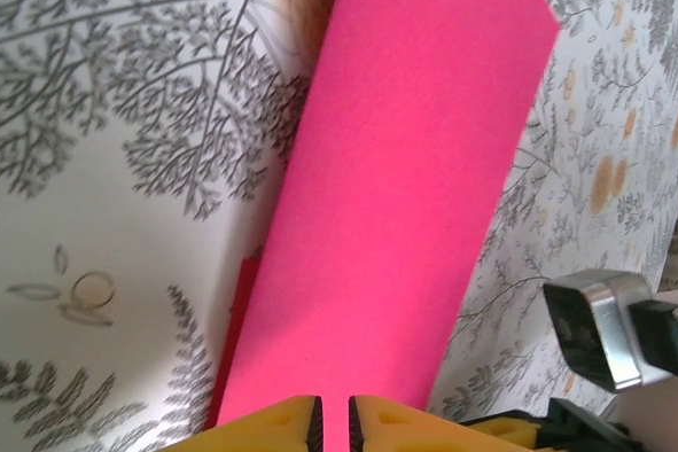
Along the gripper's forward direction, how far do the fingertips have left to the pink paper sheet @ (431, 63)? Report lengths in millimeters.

Around 65mm to go.

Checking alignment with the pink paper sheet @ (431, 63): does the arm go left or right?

Right, as far as I can tell.

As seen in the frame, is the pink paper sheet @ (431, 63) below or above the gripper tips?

The pink paper sheet @ (431, 63) appears above the gripper tips in the frame.

